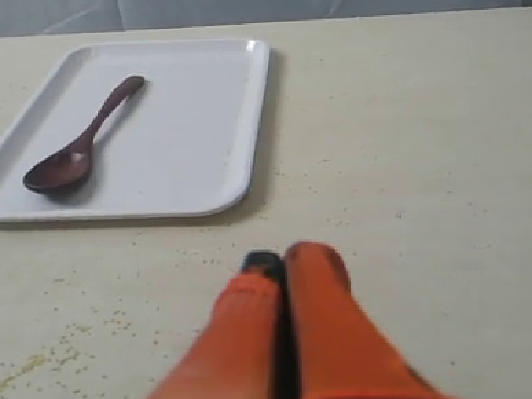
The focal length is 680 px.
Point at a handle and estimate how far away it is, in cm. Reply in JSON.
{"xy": [132, 84], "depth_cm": 57.4}
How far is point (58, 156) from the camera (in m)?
0.482
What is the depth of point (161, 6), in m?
0.809
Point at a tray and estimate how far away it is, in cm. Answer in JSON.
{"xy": [175, 150], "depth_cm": 49.6}
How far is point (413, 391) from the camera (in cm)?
7.5
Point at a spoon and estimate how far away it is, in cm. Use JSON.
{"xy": [62, 171], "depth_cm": 46.4}
